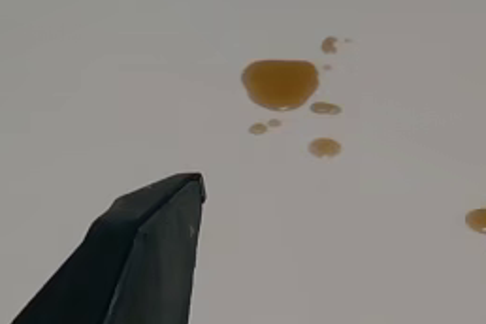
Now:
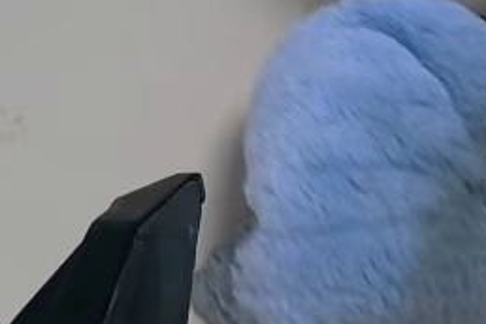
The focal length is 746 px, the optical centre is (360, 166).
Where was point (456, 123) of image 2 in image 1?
moved
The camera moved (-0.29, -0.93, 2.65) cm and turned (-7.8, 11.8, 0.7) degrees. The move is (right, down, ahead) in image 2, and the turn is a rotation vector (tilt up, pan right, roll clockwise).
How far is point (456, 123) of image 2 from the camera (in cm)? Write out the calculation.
Match in image 1: it moved, so can't triangulate
Depth ≈ 19.5 cm
